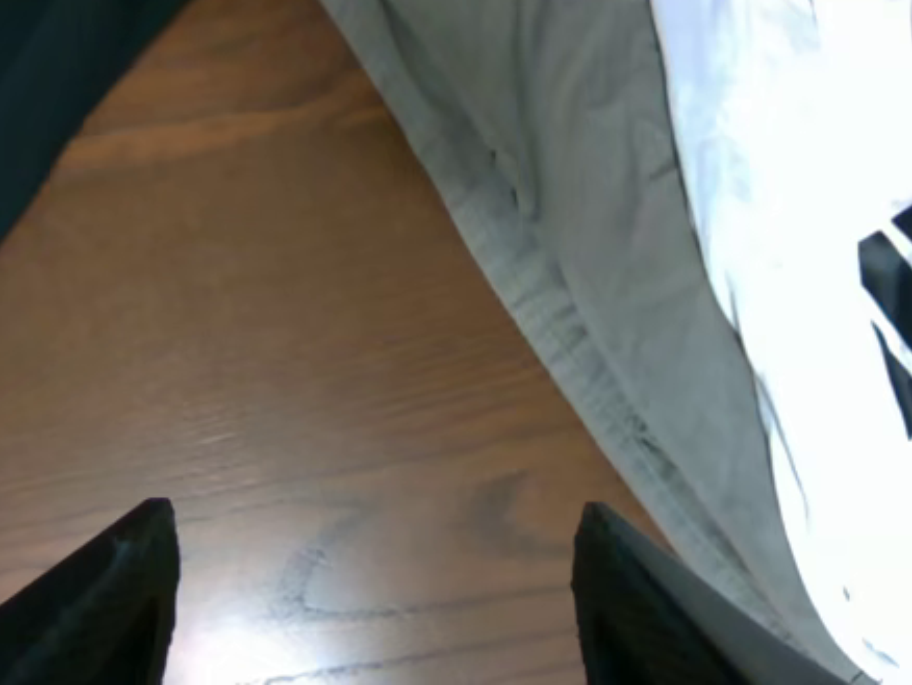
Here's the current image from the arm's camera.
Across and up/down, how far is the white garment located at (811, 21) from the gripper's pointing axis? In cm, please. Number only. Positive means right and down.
(20.3, -6.3)
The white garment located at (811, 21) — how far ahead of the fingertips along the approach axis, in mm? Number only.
274
